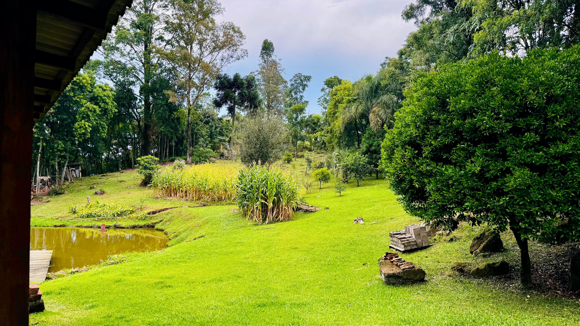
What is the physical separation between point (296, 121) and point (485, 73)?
114 feet

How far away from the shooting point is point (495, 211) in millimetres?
3738

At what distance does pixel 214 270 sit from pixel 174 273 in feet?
2.58

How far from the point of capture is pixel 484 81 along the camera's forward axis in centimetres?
414

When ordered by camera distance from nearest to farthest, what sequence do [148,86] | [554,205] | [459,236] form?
[554,205] < [459,236] < [148,86]

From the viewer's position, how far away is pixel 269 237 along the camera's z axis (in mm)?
8516

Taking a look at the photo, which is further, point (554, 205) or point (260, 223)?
point (260, 223)

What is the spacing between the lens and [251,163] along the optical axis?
19.2 m

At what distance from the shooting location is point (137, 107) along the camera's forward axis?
2928 cm

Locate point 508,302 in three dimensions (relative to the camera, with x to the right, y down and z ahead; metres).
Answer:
(2.79, 1.78, 3.75)

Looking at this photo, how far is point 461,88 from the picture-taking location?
4.31 metres

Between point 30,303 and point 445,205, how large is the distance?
5.92 meters

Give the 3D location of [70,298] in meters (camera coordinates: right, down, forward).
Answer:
(-3.42, 2.12, 4.58)

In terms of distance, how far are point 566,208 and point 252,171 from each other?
957 centimetres

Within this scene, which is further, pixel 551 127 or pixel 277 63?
pixel 277 63

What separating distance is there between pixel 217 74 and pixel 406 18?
18000 millimetres

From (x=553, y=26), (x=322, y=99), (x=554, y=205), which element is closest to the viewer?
(x=554, y=205)

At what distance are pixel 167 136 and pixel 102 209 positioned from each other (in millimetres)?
19123

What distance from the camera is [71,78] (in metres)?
3.64

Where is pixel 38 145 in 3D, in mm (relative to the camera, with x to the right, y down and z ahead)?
(-15327, -1092, 17938)

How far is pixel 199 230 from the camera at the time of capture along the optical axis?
10.3m

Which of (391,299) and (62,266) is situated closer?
(391,299)

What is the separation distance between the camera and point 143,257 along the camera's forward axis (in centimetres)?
809
